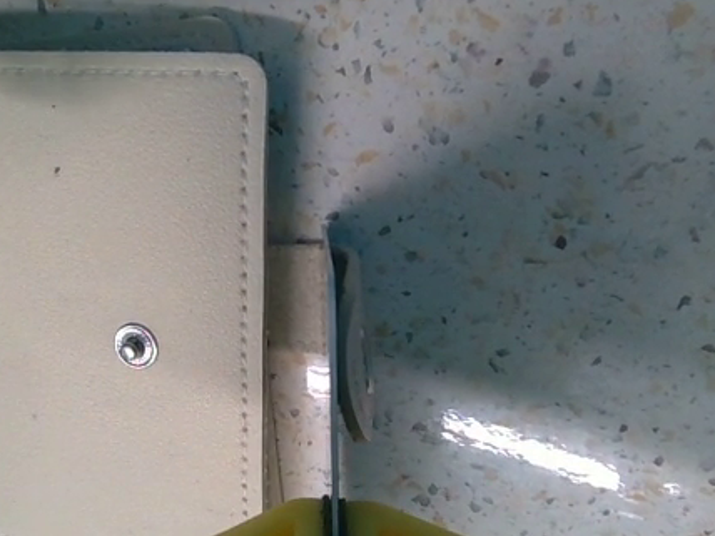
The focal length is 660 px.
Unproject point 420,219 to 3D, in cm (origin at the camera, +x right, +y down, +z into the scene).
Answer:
(1.1, -0.8, 11.7)

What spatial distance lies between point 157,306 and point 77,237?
1.9cm

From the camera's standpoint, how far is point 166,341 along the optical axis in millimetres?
119

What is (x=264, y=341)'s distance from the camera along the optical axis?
11.8 centimetres

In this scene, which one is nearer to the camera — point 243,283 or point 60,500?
point 243,283

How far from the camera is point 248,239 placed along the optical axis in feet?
0.364

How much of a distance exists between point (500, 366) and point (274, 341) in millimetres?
43

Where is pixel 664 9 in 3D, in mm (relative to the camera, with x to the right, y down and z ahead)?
(46, -39, 101)

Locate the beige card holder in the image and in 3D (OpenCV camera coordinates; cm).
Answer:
[92, 303], at (-4.9, 0.7, 11.9)

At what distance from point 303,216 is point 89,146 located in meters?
0.039

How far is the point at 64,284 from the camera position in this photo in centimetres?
12.0

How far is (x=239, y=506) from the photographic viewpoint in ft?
0.416

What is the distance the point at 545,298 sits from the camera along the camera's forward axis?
115 millimetres

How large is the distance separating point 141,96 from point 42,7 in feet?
0.121

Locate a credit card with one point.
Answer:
(338, 368)

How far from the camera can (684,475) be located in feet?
0.381

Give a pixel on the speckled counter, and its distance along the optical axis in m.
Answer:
(593,136), 0.107 m

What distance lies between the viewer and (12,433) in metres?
0.133
